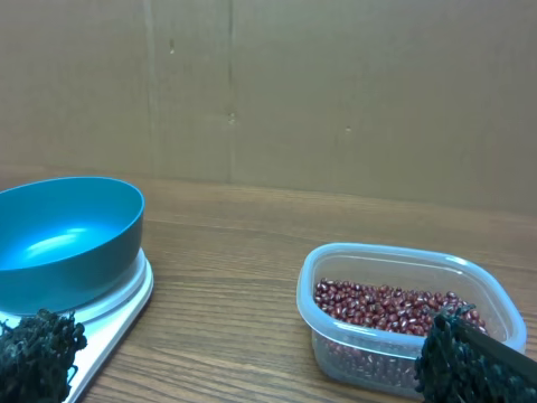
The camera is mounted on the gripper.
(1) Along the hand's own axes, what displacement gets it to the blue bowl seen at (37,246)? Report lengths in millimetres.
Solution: Left 225 mm, then down 130 mm, then forward 248 mm.
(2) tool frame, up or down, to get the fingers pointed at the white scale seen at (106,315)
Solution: Down.
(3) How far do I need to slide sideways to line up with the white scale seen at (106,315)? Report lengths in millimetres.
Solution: Left 128 mm.
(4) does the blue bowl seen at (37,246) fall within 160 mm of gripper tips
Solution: No.
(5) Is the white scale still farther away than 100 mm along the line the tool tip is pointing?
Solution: Yes.
